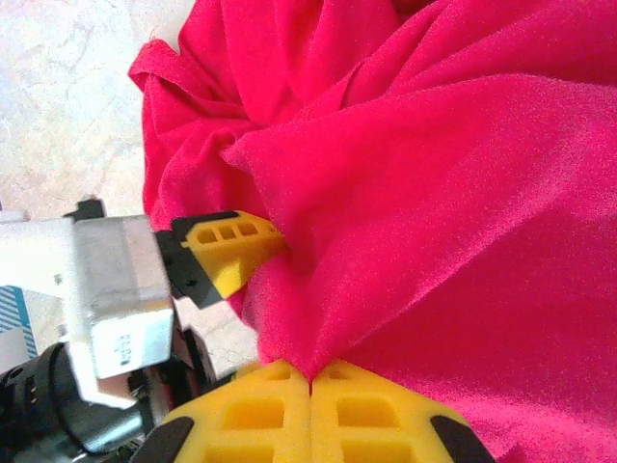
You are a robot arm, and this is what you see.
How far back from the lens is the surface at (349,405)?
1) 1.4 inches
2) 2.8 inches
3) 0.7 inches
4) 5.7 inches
2)
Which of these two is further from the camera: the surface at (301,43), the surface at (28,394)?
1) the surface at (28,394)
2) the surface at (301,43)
2)
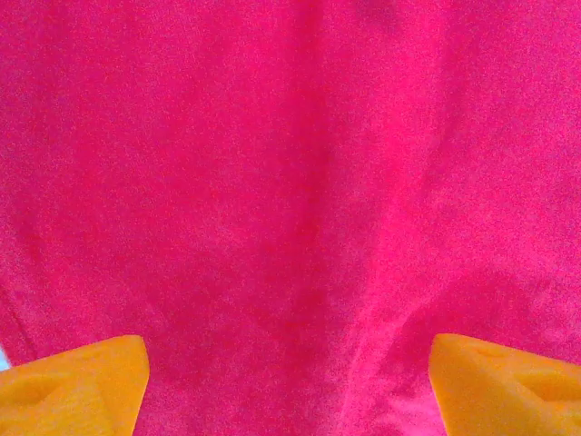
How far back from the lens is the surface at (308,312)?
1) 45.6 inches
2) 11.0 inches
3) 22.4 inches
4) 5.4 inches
4)
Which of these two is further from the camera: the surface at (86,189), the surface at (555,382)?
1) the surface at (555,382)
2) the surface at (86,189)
2)
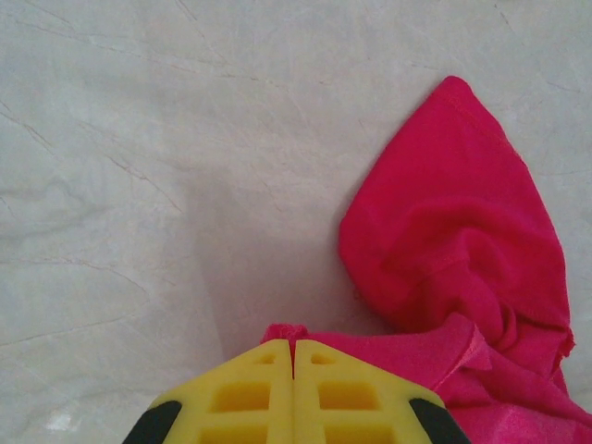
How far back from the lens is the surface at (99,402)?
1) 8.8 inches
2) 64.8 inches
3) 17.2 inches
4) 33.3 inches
1)
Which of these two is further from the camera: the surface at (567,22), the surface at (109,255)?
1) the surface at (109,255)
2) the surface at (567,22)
2)
